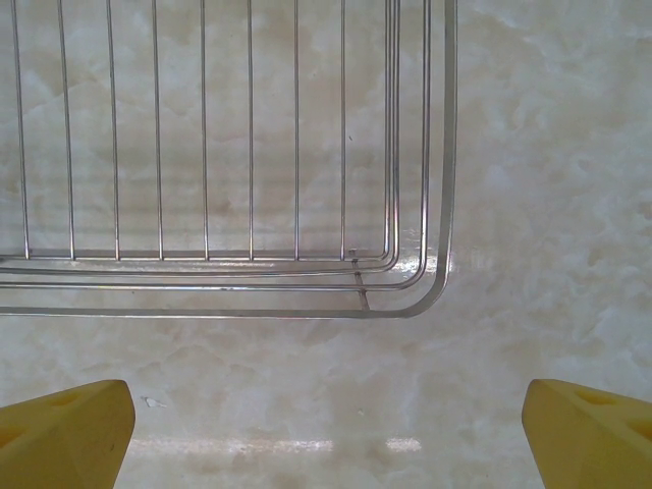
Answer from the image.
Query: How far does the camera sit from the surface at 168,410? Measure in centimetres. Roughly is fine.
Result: 29 centimeters
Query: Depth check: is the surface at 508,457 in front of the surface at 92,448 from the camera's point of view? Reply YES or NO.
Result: NO
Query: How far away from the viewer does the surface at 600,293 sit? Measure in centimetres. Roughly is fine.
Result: 29 centimeters
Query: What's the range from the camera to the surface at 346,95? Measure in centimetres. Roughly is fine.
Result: 28 centimeters
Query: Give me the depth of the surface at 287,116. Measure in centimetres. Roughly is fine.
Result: 28 centimeters
